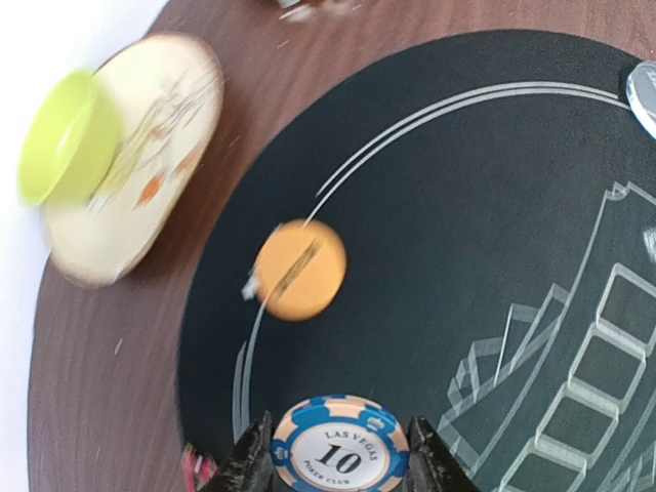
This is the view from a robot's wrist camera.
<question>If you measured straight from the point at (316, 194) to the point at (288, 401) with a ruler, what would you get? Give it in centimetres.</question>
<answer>11.7</answer>
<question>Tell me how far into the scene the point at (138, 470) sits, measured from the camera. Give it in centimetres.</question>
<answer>20.3</answer>
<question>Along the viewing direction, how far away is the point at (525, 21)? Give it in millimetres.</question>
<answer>173</answer>
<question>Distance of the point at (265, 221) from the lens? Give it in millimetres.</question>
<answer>195</answer>
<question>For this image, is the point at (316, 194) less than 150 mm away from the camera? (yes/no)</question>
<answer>No.</answer>
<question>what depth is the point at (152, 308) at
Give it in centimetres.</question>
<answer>21.2</answer>
